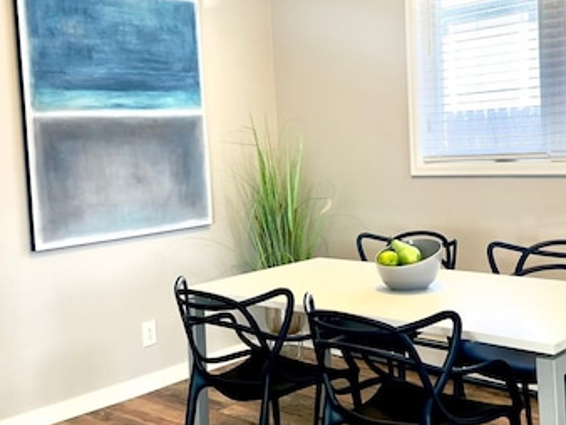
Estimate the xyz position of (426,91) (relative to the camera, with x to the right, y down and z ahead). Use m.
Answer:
(0.74, -0.63, 3.67)

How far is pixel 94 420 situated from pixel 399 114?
83.8 inches

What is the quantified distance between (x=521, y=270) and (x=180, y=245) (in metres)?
1.92

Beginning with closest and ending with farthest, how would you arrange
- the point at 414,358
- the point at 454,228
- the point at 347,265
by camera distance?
the point at 414,358 → the point at 347,265 → the point at 454,228

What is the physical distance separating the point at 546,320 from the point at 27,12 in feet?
8.62

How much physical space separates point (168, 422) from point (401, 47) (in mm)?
2178

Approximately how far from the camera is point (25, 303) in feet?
11.3

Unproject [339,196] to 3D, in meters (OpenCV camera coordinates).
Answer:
(0.33, -0.09, 4.18)

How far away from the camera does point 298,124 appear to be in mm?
4359

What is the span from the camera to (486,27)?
11.1 feet

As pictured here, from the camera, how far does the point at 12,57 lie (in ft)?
11.0

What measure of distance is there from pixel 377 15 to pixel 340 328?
2.37 m

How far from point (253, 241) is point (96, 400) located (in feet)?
3.94

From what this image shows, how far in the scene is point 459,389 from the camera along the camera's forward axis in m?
2.24

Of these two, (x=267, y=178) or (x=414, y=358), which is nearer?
(x=414, y=358)

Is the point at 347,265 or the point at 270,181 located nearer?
the point at 347,265

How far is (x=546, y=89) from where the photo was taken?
318 centimetres

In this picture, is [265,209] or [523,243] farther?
[265,209]

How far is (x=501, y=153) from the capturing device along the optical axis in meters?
3.39

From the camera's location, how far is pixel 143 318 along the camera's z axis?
3887mm

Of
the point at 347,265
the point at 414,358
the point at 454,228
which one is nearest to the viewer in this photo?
the point at 414,358

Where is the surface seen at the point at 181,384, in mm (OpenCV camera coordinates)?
(-530, 909, 3985)

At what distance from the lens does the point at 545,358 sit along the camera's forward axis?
178 centimetres
